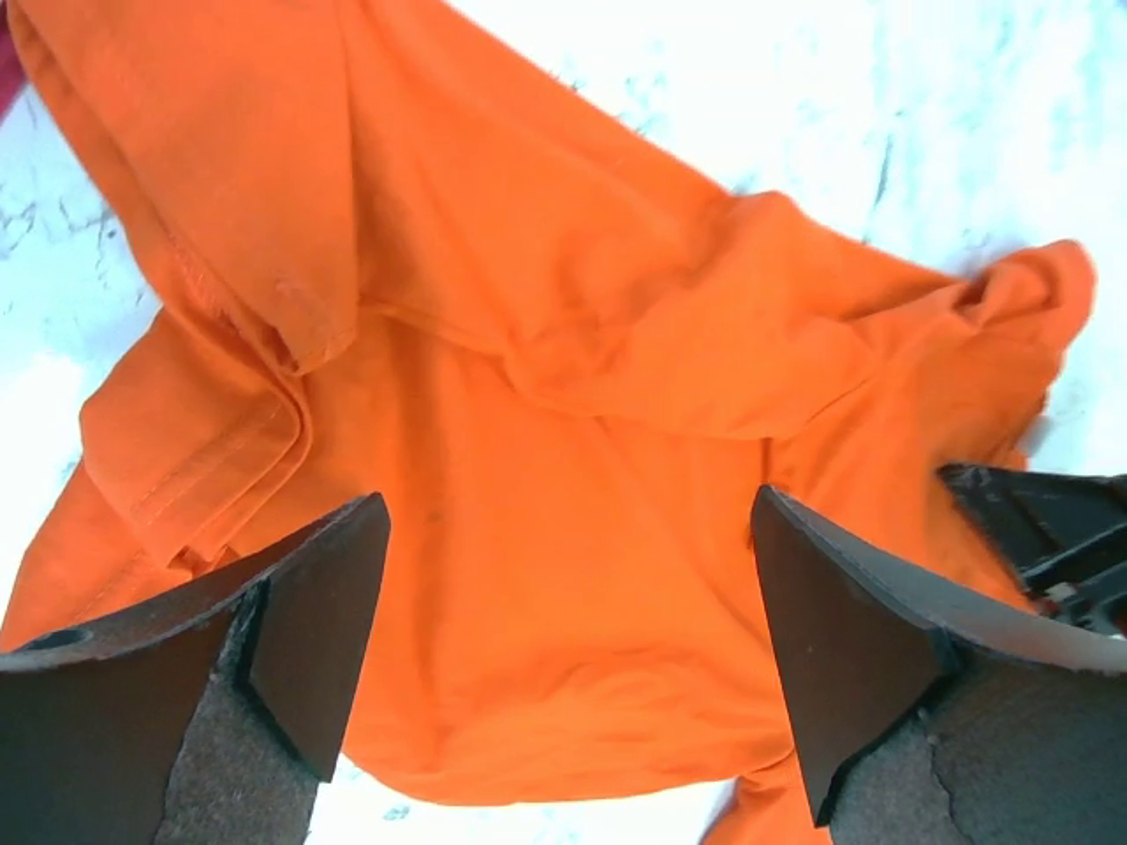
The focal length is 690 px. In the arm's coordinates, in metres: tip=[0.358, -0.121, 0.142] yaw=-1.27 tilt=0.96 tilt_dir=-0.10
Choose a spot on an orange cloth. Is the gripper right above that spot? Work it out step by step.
Orange cloth: at (448, 294)
Spot straight below the gripper: (408, 468)
Gap right in the picture ~ 0.013 m
Gap up in the picture ~ 0.064 m
Picture right, in the arm's axes = (cos(yaw), sin(yaw)) = (cos(-1.27), sin(-1.27)) = (0.296, -0.955)
Picture up, in the arm's axes = (-sin(yaw), cos(yaw)) = (0.955, 0.296)
Move = gap right * picture right + gap up * picture up = 0.013 * (0.296, -0.955) + 0.064 * (0.955, 0.296) = (0.065, 0.007) m
Goal = tip + move = (0.358, -0.121) + (0.065, 0.007) = (0.423, -0.114) m
Length of the move = sqrt(0.065**2 + 0.007**2) = 0.065 m
Lined up (within 0.02 m)? 0.065 >= 0.02, so no
